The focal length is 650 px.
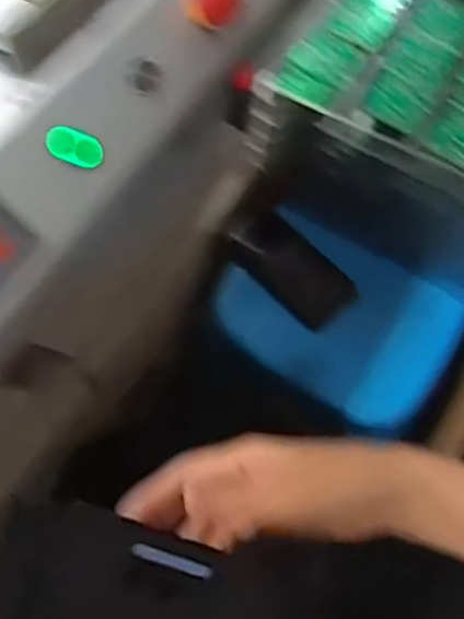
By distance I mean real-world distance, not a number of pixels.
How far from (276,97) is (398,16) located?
0.17m

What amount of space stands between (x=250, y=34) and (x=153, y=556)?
1.006 feet

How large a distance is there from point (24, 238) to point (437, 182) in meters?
0.46

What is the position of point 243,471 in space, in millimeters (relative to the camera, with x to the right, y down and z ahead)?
(7, 97, 408)

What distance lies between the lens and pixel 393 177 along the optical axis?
675 millimetres

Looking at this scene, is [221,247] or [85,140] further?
[221,247]

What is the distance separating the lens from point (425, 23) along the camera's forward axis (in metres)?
0.69

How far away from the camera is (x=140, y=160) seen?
0.35 meters

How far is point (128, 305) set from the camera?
666 mm

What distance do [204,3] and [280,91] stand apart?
0.32 m

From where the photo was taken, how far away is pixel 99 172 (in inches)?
13.34

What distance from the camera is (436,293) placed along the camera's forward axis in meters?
0.76

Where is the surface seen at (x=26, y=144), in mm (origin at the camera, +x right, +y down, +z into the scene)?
(-101, -82, 315)

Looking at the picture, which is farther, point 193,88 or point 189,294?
point 189,294

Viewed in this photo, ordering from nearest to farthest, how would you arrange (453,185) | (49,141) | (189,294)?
(49,141) < (453,185) < (189,294)

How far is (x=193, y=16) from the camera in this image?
0.36 m

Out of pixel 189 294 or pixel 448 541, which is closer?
pixel 448 541

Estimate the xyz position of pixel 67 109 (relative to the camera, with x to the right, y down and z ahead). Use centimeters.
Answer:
(-8.5, -10.4, 33.0)

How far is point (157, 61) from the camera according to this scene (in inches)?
14.07

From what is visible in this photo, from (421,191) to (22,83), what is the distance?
0.46 m

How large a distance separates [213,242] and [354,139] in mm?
200

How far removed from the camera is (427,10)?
70.0 centimetres

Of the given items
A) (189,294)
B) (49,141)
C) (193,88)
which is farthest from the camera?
(189,294)
